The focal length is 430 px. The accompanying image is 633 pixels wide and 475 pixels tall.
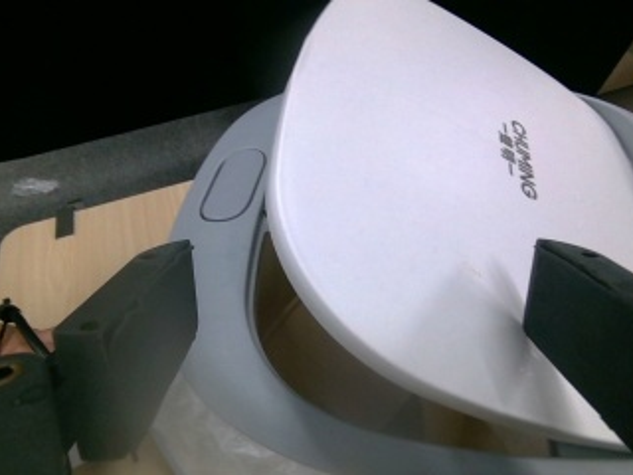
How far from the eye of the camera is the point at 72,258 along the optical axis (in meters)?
0.473

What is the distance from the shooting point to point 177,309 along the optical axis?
3.43 inches

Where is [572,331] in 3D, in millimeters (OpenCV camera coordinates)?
(49, 18, 82)

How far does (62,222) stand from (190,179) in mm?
1030

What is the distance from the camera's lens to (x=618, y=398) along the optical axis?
0.234 ft

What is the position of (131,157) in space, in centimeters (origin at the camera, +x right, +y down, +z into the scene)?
(-68.2, -29.7, 159.1)

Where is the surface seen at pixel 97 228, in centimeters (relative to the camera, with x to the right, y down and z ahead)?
(-25.2, -1.0, 49.8)

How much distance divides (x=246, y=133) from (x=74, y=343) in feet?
0.487

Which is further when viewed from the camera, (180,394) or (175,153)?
(175,153)

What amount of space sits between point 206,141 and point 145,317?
64.48 inches

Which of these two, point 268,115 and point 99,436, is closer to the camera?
point 99,436

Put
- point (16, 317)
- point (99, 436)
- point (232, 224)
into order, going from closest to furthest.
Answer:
point (99, 436) → point (232, 224) → point (16, 317)

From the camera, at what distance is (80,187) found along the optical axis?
151.3cm

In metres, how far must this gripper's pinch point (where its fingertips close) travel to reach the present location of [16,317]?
0.279

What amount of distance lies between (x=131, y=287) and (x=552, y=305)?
82 millimetres

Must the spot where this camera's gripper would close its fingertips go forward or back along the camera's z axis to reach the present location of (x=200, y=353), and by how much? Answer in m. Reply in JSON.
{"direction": "forward", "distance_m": 0.021}

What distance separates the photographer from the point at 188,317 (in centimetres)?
9.3

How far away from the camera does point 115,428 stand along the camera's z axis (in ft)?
0.220

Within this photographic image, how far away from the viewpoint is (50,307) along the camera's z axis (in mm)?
435

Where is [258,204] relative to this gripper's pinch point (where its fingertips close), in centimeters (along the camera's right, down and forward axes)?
(-3.2, -1.9, 5.2)

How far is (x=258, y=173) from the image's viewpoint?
176 mm

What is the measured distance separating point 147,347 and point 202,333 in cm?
6.3

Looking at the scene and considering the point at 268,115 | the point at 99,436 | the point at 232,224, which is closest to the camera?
the point at 99,436

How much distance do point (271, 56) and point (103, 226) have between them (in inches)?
45.73

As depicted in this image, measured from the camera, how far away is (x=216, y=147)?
196 mm

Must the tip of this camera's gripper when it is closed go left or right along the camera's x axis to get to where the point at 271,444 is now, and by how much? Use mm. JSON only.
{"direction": "left", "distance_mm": 23}

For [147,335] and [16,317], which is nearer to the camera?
[147,335]
